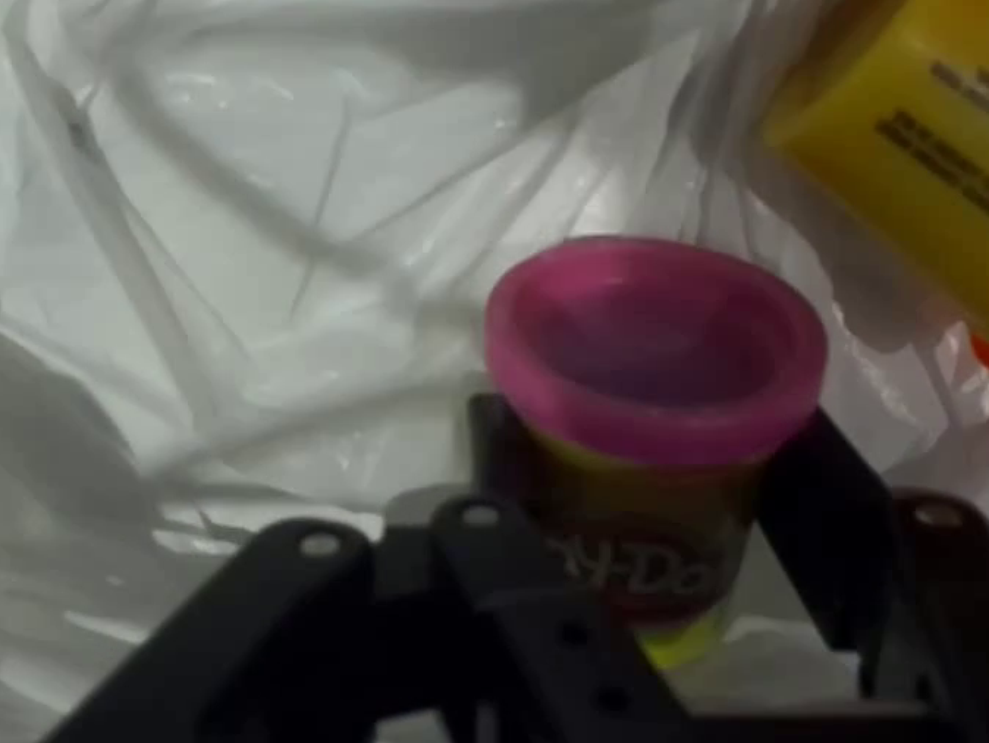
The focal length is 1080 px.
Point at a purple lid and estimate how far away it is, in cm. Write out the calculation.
Location: (652, 342)
Edge pixels: (486, 331), (822, 373)
Size in the image = √((822 - 486)² + (373 - 331)²) = 339 px
Physical size ≈ 4.9 cm
Distance = focal length · physical size / size in the image = 1080 · 4.9 / 339 = 15.6 cm
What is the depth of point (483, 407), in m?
0.160
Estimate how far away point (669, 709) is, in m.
0.087
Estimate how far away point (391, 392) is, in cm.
19.2
